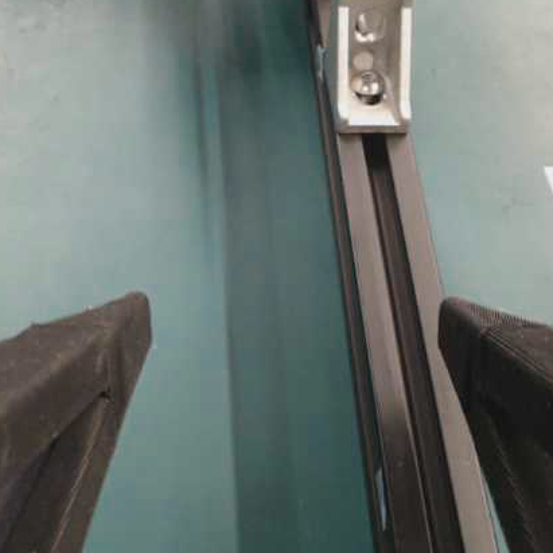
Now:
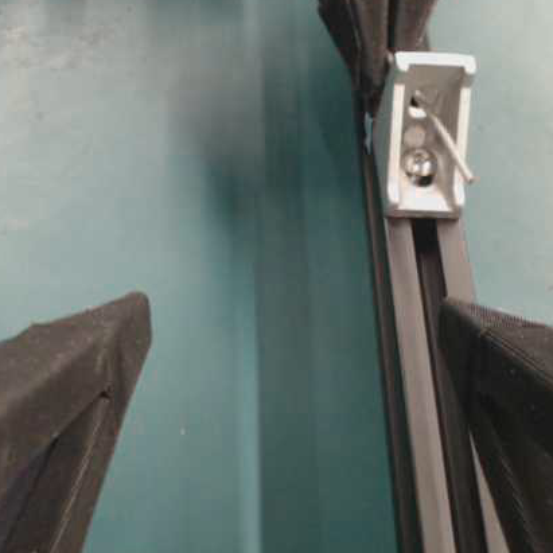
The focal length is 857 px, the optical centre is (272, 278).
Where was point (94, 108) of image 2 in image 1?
[63, 63]
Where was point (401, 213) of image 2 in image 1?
[352, 129]
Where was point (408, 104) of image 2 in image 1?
[353, 27]
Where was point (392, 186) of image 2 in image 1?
[341, 103]
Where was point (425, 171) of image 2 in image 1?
[374, 91]
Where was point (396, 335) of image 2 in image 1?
[350, 238]
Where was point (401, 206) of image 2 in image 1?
[351, 122]
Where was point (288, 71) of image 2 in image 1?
[248, 25]
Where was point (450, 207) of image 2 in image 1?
[397, 122]
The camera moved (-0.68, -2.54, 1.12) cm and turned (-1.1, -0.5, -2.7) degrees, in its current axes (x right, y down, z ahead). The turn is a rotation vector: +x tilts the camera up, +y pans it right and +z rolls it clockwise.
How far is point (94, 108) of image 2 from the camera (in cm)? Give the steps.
In image 1: (63, 63)
Lens distortion: small
With the camera's turn undone = (63, 63) rotated by (1.1, 0.5, 2.7) degrees = (81, 36)
Disparity in y = 36 - 108 = -72 px
Pixels from centre = 36 - 278 = -242 px
Depth = (focal length * move down - pixels from centre * move ahead) / disparity = (857 * (-2.54) - (-242) * 1.12) / (-72) = (-2176.78 - (-271.04)) / (-72) = -1905.74 / (-72) = 26.5 cm
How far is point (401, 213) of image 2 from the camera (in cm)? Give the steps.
In image 1: (352, 129)
Lens distortion: small
With the camera's turn undone = (352, 129) rotated by (1.1, 0.5, 2.7) degrees = (367, 116)
Disparity in y = 116 - 213 = -97 px
Pixels from centre = 116 - 278 = -162 px
Depth = (focal length * move down - pixels from centre * move ahead) / disparity = (857 * (-2.54) - (-162) * 1.12) / (-97) = (-2176.78 - (-181.44)) / (-97) = -1995.34 / (-97) = 20.6 cm
